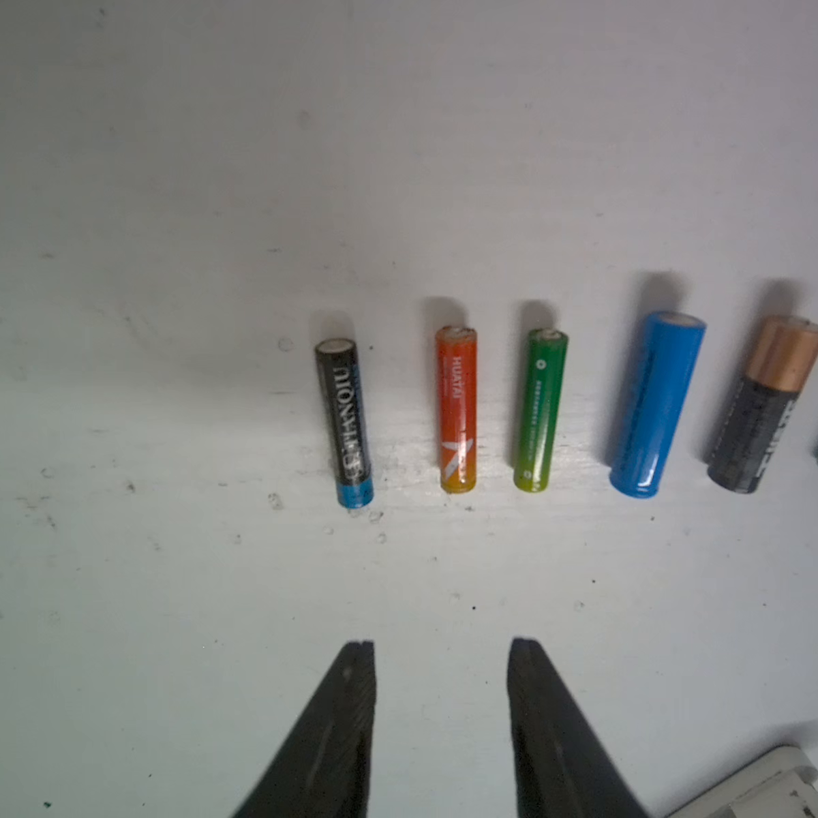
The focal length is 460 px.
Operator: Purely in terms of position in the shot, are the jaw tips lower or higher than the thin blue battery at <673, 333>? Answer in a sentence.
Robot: The jaw tips are lower in the shot.
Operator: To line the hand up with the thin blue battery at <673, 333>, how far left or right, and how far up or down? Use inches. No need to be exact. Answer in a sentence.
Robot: Go 2 inches right and 2 inches up.
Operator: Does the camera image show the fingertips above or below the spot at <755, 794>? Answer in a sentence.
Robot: In the camera image, the fingertips are above the spot at <755, 794>.
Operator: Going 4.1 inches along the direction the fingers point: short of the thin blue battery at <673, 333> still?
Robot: no
